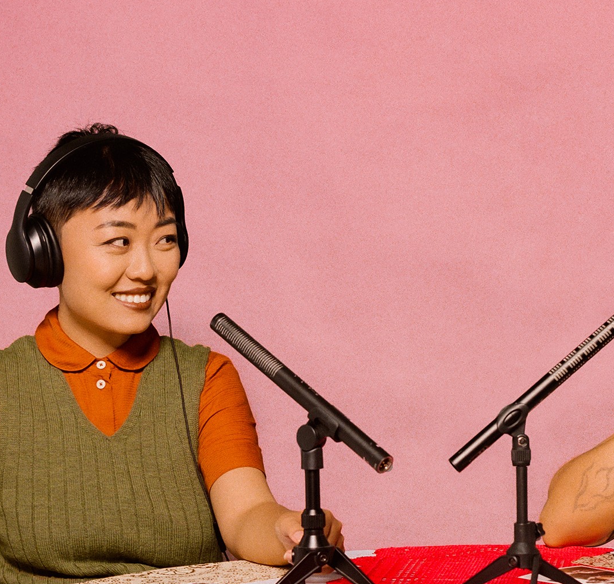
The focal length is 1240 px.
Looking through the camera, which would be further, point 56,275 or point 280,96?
point 280,96

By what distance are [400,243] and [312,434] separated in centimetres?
129

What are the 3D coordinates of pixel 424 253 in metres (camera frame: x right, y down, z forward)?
(0.26, -0.09, 2.76)

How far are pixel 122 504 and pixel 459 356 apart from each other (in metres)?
0.91

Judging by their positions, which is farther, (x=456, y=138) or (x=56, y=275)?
(x=456, y=138)

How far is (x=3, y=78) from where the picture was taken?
113 inches

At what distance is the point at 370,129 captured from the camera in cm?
279

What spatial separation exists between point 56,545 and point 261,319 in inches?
32.6

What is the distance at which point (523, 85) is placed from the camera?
272 cm

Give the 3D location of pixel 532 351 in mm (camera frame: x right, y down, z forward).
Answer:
(501, 132, 2717)

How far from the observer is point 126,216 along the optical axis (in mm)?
2117

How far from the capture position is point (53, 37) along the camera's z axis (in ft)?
9.43

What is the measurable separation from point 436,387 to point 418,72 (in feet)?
2.31

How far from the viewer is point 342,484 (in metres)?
2.82

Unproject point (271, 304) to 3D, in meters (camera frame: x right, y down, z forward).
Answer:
(-0.08, 0.03, 2.80)

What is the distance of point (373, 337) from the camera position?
278 centimetres

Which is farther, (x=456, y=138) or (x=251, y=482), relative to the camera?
(x=456, y=138)

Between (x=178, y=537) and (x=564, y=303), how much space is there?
1.03m

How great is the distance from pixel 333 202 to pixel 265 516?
0.95 meters

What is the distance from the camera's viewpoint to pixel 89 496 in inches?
84.9

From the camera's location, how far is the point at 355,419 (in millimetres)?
2771
